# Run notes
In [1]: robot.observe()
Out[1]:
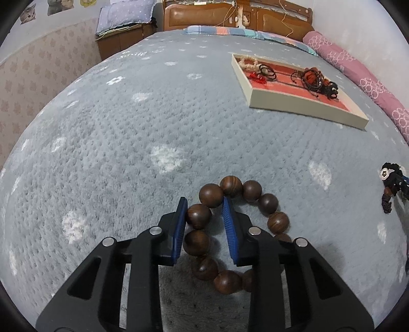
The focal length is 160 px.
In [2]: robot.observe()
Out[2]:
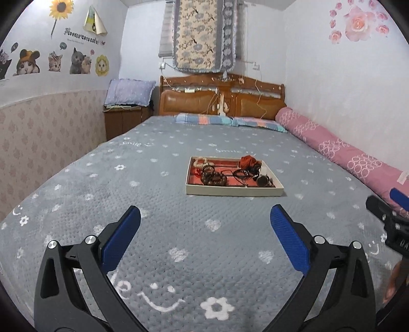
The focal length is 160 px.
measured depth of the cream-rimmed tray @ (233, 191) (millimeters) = 484
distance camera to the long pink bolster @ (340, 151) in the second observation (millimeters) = 825
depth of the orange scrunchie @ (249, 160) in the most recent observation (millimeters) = 641
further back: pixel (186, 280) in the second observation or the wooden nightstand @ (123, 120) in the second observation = wooden nightstand @ (123, 120) in the second observation
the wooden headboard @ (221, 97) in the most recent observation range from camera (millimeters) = 1965
